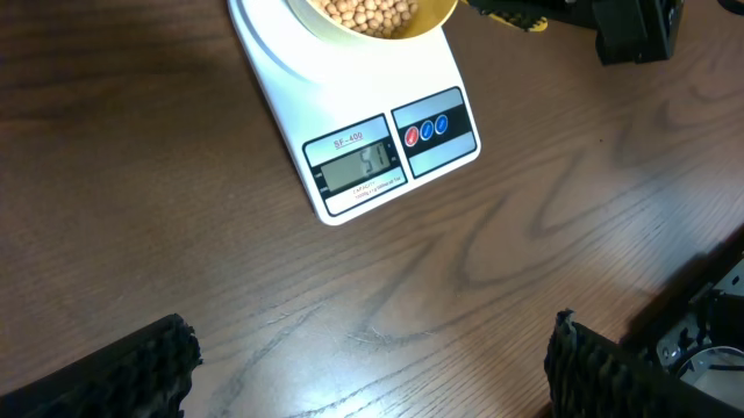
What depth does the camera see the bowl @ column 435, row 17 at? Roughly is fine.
238 mm
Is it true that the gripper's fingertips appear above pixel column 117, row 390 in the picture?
yes
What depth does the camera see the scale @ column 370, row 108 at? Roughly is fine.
274 mm
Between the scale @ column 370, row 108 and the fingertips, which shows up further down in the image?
the fingertips
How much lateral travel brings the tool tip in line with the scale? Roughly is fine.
4 mm left
